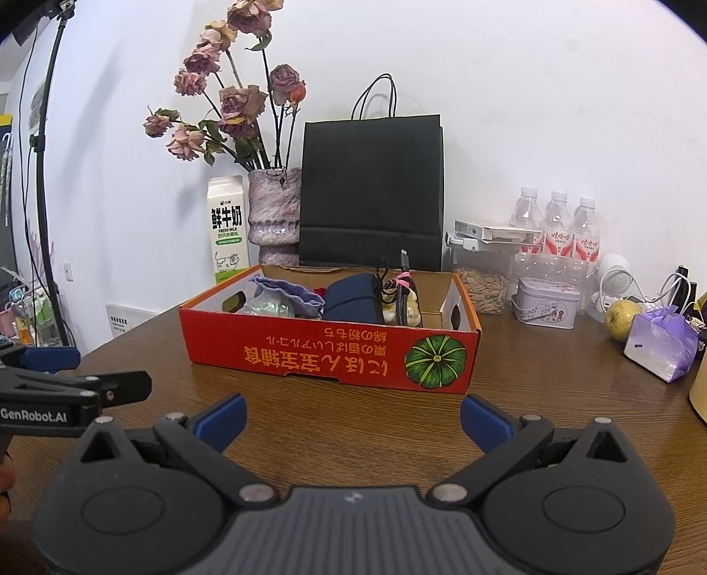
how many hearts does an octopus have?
An octopus has three hearts.
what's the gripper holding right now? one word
Nothing
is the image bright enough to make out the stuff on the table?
Yes, the scene is evenly and brightly lit, and the objects on the table are easy to see.
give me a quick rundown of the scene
A black gripper with blue pads is in front of a brown wooden table against a white wall. On the table is an open red cardboard box with soft items inside, with a black paper bag and a vase of dusty pink flowers behind it. Water bottles, small containers and a purple tissue pack sit to the right.
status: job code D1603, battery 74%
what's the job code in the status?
D1603
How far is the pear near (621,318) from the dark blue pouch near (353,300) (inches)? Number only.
16.7
